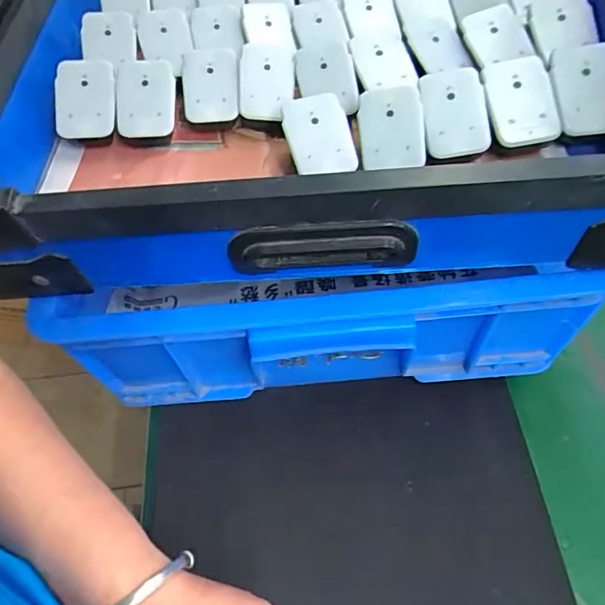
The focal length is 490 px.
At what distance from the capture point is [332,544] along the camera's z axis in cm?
37.9

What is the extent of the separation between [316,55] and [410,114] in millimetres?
110

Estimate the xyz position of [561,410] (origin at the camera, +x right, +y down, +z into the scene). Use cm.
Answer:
(22.4, 9.3, 42.7)

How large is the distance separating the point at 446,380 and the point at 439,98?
0.739 feet

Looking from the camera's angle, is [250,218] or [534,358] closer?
[250,218]

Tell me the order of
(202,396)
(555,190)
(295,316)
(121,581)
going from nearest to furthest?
(121,581) → (555,190) → (295,316) → (202,396)

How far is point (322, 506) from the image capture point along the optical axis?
0.391 meters

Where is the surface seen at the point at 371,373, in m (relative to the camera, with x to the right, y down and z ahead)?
(0.060, 0.061, 0.429)

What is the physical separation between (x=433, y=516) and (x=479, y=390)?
0.109 metres

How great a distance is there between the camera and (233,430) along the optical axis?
41.1 cm

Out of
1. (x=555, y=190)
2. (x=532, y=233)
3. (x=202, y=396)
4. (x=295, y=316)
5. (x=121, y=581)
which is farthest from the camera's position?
(x=202, y=396)

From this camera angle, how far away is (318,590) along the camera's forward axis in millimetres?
365

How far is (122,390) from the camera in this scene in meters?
0.418

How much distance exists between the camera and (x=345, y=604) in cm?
35.8

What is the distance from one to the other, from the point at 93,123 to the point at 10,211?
0.153 meters

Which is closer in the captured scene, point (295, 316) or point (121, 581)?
point (121, 581)

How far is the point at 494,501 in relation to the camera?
1.254ft

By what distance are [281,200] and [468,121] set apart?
0.591 ft

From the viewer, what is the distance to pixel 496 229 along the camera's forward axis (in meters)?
0.275

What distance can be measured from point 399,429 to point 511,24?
0.344m

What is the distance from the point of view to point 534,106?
0.346 meters

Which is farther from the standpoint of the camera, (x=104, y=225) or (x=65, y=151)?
(x=65, y=151)

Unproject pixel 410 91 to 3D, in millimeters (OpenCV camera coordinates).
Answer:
(77, -151, 355)
